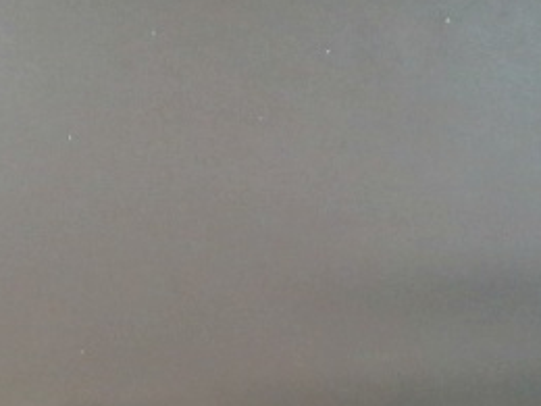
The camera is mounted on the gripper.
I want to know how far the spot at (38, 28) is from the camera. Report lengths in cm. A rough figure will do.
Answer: 47 centimeters
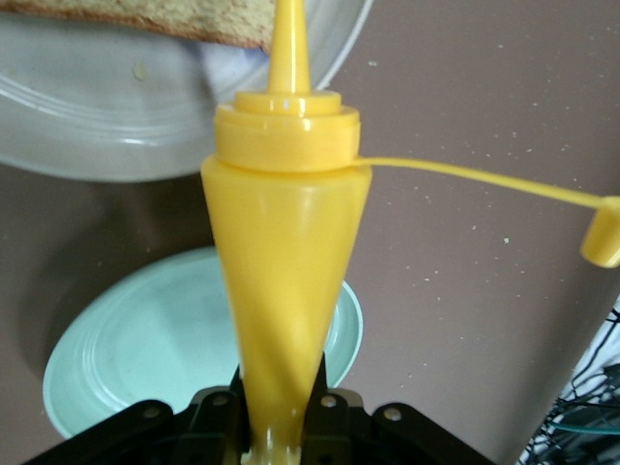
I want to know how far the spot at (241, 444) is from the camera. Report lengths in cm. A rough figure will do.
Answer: 12 centimeters
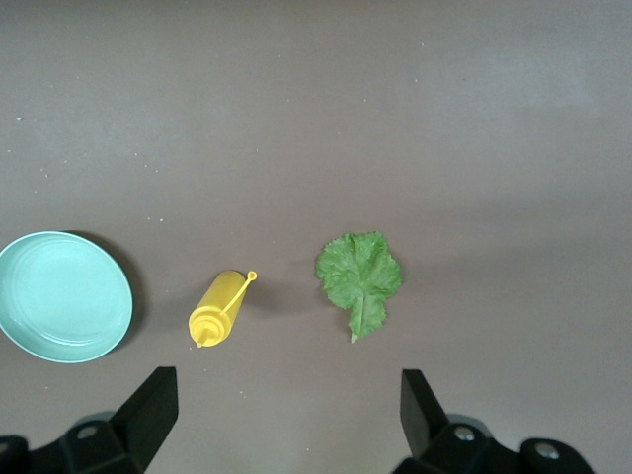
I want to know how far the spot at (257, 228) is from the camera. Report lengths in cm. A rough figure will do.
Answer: 55 centimeters
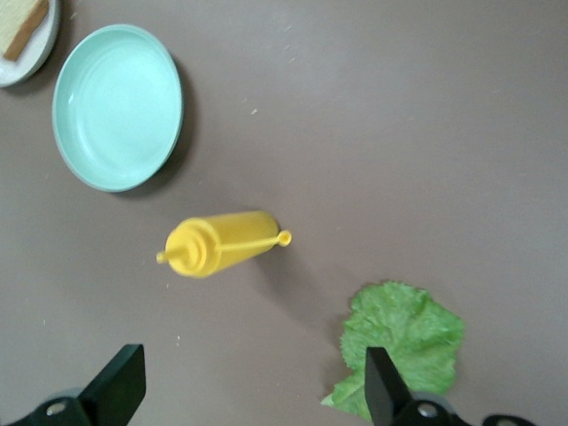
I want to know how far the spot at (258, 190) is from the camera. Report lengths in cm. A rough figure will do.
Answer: 43 centimeters
